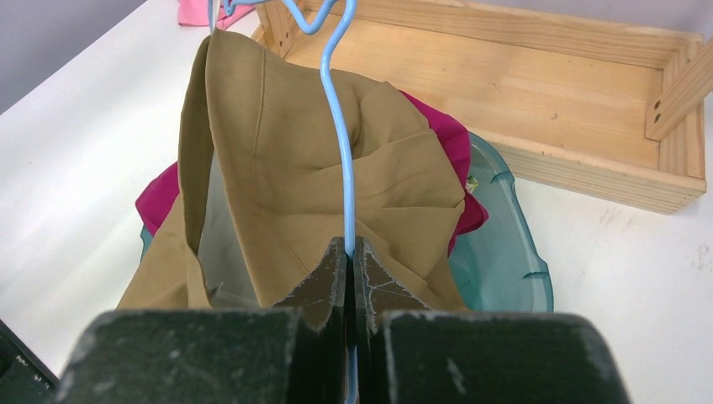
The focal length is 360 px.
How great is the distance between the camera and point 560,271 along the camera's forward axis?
14.99 inches

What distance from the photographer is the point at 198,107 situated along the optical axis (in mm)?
254

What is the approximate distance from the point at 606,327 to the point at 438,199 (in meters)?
0.222

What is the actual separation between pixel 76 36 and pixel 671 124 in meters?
0.923

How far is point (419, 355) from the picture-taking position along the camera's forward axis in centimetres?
3.2

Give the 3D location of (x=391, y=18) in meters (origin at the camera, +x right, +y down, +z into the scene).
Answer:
(0.058, -0.291, 0.569)

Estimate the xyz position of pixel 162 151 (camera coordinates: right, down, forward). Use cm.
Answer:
(-27.2, -7.4, 51.2)

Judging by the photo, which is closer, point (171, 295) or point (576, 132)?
point (171, 295)

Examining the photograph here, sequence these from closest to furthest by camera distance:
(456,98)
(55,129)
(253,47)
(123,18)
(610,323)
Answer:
(253,47) < (610,323) < (456,98) < (55,129) < (123,18)

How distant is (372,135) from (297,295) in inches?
9.14

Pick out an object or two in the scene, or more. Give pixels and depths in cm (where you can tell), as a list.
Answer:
- hanger [340, 143]
- translucent teal plastic basin [504, 252]: 33.1 cm

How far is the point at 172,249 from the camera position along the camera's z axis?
12.10 inches

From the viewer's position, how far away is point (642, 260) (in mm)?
378

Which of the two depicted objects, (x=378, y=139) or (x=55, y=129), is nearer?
(x=378, y=139)

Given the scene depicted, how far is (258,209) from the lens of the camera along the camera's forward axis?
245 millimetres

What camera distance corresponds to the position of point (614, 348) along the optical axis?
1.125 feet

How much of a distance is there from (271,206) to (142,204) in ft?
0.603

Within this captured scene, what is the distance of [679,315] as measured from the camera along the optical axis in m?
0.350
